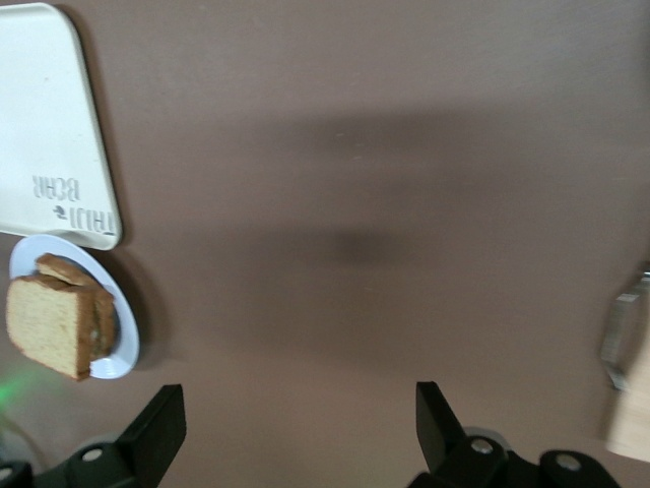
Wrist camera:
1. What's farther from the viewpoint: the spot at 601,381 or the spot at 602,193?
The spot at 601,381 sits farther back.
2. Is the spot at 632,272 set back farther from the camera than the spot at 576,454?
yes
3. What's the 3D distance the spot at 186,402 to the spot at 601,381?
Approximately 504 mm.
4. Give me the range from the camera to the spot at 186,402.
Estimated at 559 mm.
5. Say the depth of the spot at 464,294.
It's about 351 mm away.
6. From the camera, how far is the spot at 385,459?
About 459 mm from the camera.
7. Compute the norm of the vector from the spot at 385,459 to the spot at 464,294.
roughly 240 mm
